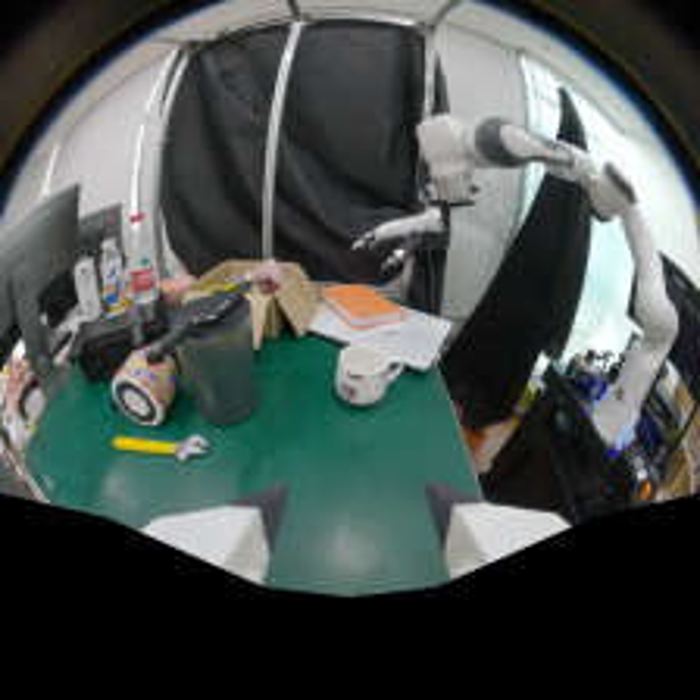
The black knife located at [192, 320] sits 0.310 meters from the camera.
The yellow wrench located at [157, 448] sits 0.337 meters from the camera.
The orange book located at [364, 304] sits 0.754 meters from the camera.
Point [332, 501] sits 0.330 meters from the camera.
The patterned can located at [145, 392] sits 0.335 meters from the camera.
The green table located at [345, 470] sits 0.376 meters from the camera.
